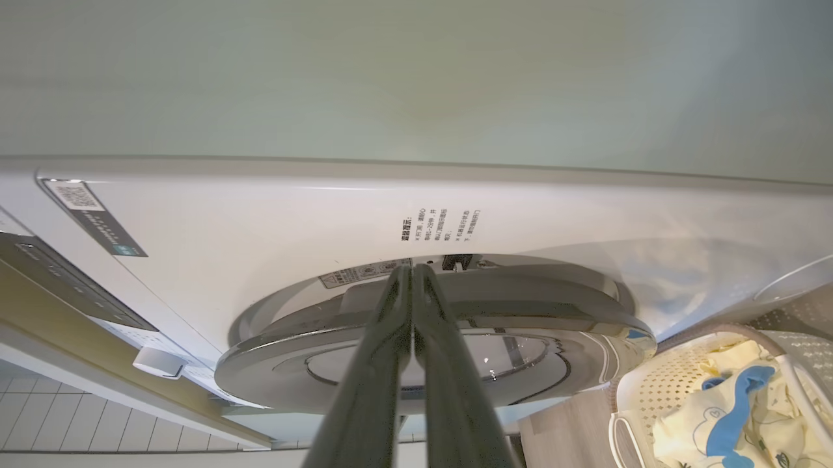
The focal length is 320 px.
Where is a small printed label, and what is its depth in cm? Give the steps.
Pixel: (435, 225)
Endpoints: (401, 225), (477, 225)
Size in pixels = 477 - 401 = 76 px
Real size: about 4.4 cm
Distance from the camera = focal length * real size / size in pixels = 320 * 4.4 / 76 = 18.5 cm
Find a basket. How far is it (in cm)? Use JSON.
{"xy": [652, 390], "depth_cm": 45.5}
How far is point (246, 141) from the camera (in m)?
0.132
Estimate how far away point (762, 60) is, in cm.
11.5
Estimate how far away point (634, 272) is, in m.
0.244
